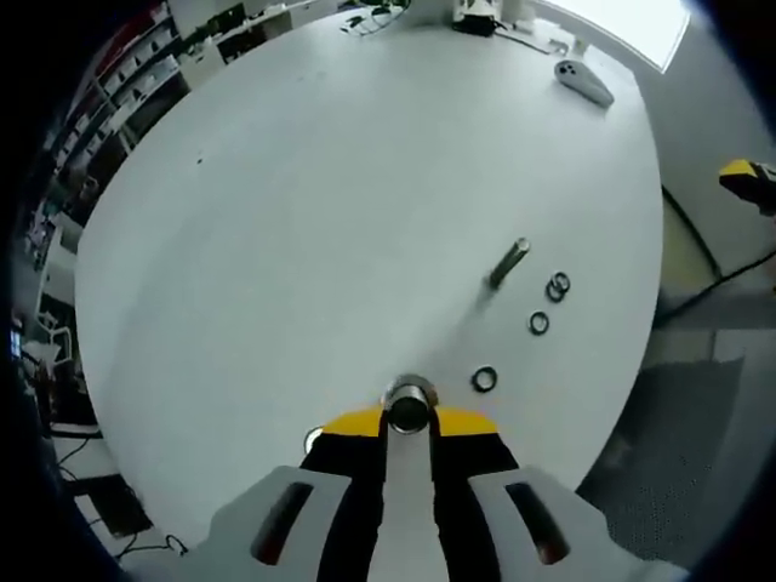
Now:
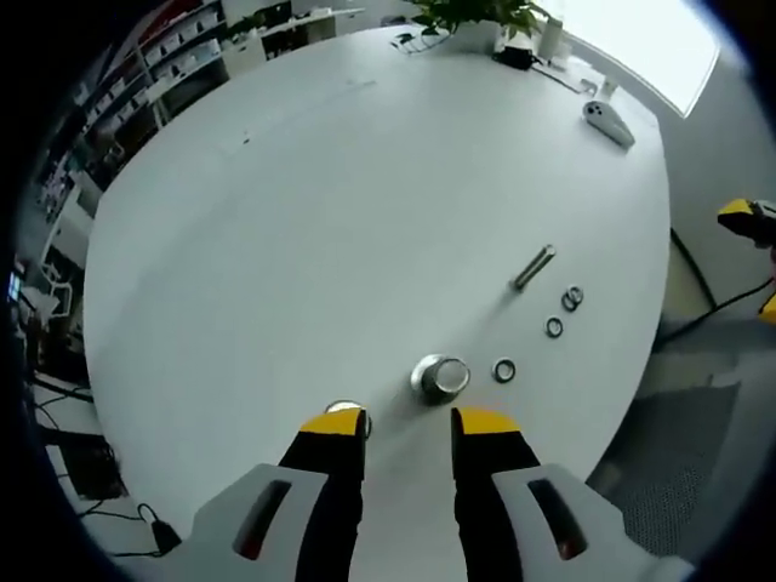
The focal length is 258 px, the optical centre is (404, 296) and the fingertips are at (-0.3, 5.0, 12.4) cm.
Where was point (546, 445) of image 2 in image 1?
[536, 446]
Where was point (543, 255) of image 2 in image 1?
[516, 251]
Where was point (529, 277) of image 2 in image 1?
[504, 272]
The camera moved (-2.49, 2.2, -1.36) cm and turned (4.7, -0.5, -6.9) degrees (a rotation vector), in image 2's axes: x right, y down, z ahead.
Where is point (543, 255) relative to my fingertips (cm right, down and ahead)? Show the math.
Same point in image 1: (516, 251)
Lens distortion: too large to triangulate
Depth by eye ~ 15.5 cm
Right of the camera ~ 9.4 cm
Down from the camera ~ -2.8 cm
From the fingertips = (right, down, depth) - fingertips = (9.4, -2.8, 15.5) - (-0.3, 5.0, 12.4) = (9.7, -7.8, 3.1) cm
Is that point where the fingertips would close? no
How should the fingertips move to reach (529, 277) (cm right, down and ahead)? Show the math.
Same point in image 1: (504, 272)
Lens distortion: too large to triangulate
Depth by eye ~ 18.4 cm
Right of the camera ~ 9.7 cm
Down from the camera ~ -1.5 cm
From the fingertips = (right, down, depth) - fingertips = (9.7, -1.5, 18.4) - (-0.3, 5.0, 12.4) = (10.0, -6.5, 6.0) cm
Is that point where the fingertips would close? no
